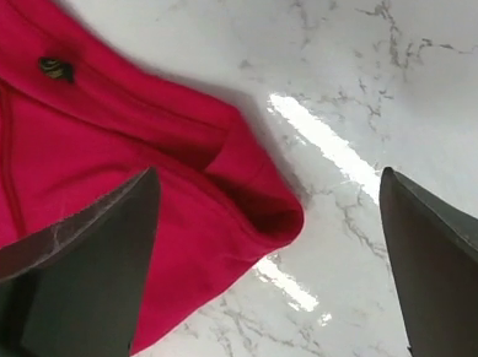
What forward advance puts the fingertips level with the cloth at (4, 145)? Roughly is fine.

It's 2 inches.

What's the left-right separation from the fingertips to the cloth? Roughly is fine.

That's 5 inches to the left.

